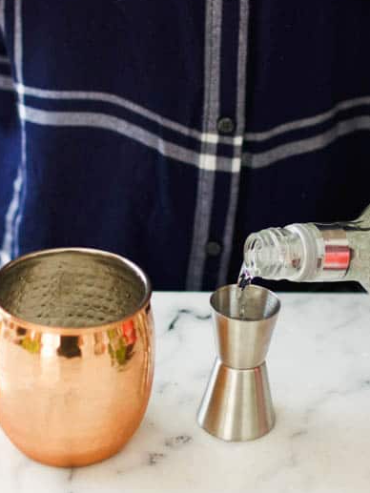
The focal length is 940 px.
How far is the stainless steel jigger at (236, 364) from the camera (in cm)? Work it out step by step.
Edge pixels: (243, 287), (235, 442)
Physical span ≈ 11.6 cm
Apparent span = sqrt((243 - 235)^2 + (442 - 287)^2) = 155 px
Depth = focal length * physical span / apparent span = 940 * 11.6 / 155 = 70.3 cm
